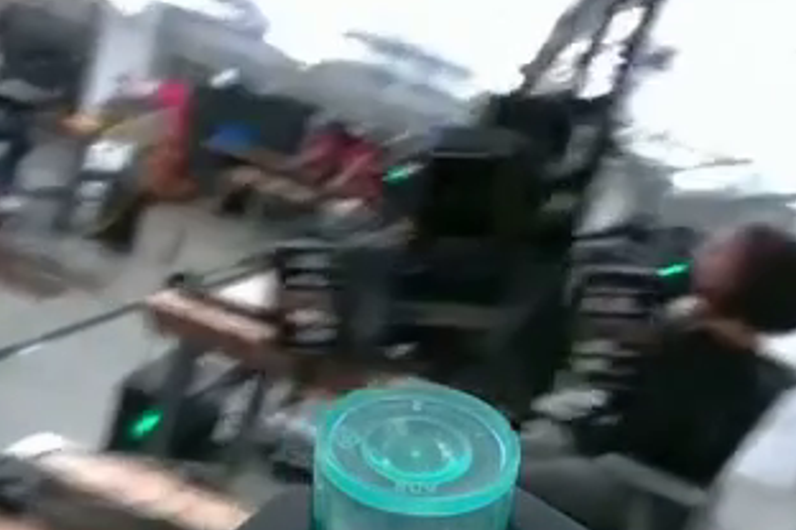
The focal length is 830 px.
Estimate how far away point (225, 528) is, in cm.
78.0
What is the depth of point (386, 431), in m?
0.10
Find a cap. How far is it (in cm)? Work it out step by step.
Pixel: (414, 442)
Opposite edges: (317, 449), (519, 449)
Span in pixels = 519 - 317 = 202 px
Real span ≈ 2.4 cm
Distance from the camera = focal length · real span / span in pixels = 830 · 2.4 / 202 = 9.9 cm
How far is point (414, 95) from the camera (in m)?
4.95
